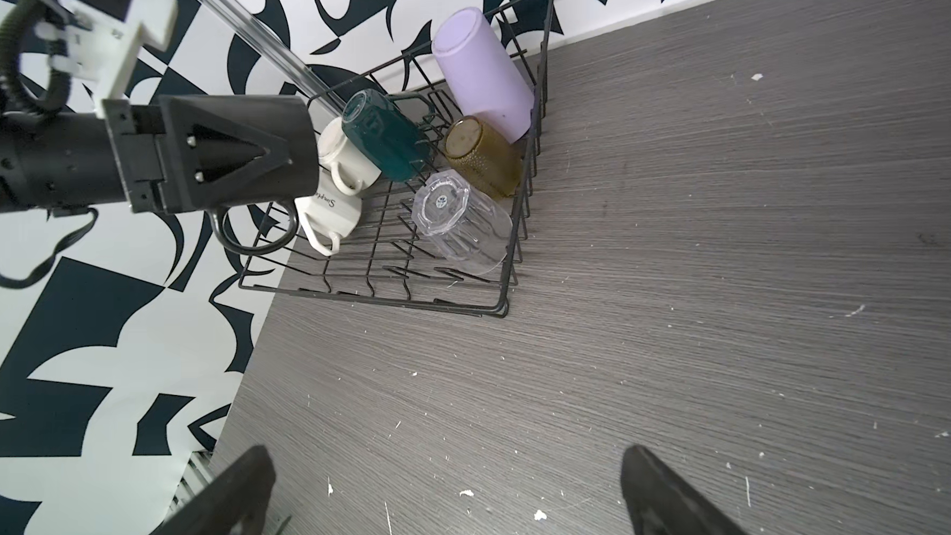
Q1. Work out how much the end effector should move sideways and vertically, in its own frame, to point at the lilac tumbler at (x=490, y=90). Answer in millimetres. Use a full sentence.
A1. The in-plane displacement from the gripper axis to the lilac tumbler at (x=490, y=90) amounts to 34mm to the right and 65mm up.

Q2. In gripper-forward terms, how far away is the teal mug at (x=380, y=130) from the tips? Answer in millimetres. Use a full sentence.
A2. The axial distance from the jaws to the teal mug at (x=380, y=130) is 424mm.

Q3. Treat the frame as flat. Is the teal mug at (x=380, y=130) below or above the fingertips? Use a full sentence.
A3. In the frame, the teal mug at (x=380, y=130) is above the fingertips.

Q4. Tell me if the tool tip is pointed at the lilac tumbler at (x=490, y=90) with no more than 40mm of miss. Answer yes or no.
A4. No

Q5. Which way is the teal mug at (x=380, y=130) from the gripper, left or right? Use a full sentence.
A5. The lateral correction needed for the teal mug at (x=380, y=130) is to the left.

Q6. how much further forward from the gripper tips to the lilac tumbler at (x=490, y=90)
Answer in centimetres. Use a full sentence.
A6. The axial distance from the jaws to the lilac tumbler at (x=490, y=90) is 36.7cm.

